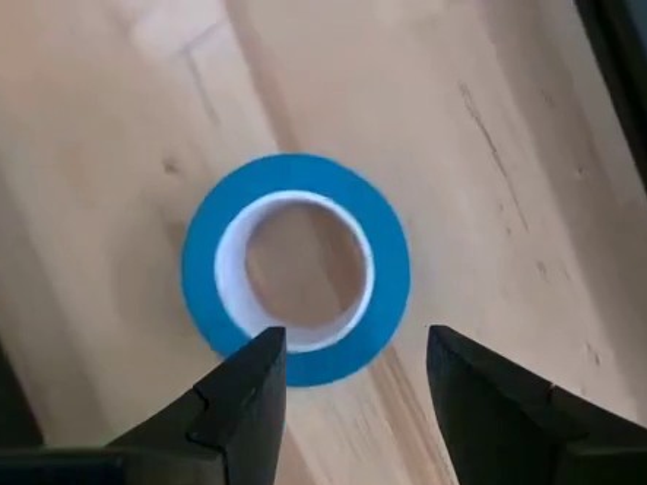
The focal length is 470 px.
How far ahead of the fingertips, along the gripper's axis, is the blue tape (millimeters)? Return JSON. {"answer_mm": 25}
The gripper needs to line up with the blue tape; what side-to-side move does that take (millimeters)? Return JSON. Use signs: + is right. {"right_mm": -19}
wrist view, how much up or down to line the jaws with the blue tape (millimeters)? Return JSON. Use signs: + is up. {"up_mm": 35}
